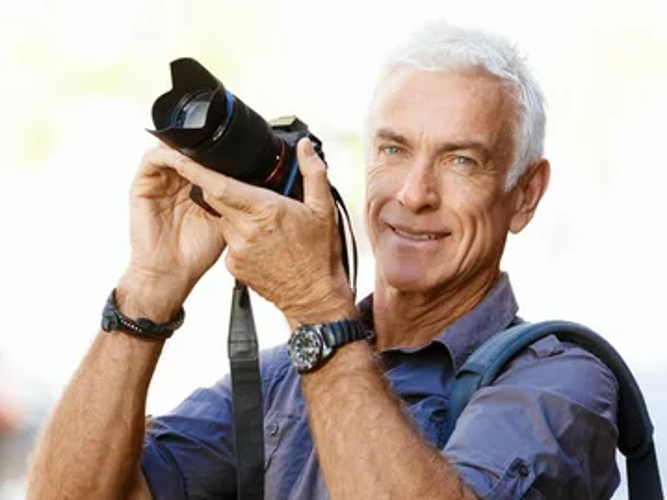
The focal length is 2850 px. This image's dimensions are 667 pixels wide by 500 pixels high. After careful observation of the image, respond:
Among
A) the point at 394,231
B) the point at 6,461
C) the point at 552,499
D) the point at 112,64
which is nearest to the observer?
the point at 552,499

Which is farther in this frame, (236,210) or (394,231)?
(394,231)

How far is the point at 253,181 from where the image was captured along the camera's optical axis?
3.35m

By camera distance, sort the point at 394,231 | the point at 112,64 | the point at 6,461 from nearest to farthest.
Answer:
the point at 394,231, the point at 6,461, the point at 112,64

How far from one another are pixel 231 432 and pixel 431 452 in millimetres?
931

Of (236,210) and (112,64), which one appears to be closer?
(236,210)

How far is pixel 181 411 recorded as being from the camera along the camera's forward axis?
4060 millimetres

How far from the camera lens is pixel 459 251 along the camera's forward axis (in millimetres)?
3857

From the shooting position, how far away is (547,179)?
4.14m

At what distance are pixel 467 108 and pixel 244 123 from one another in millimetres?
541

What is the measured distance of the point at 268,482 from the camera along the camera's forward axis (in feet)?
12.4

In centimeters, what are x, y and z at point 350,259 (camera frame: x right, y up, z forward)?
(2, -1, 365)

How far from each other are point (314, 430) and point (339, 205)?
0.45 m

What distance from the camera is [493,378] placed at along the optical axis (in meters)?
3.44

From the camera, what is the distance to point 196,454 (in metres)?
3.99

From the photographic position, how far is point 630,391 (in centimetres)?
356

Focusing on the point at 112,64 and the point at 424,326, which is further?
the point at 112,64

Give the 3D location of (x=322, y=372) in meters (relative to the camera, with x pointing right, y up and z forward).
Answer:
(-0.01, -0.14, 3.21)

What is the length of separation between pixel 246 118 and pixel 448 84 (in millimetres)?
530

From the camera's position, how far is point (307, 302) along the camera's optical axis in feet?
10.7

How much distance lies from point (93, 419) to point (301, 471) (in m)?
0.29

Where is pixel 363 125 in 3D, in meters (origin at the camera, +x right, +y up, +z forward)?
(0.04, 0.18, 4.11)

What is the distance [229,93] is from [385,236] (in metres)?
0.54
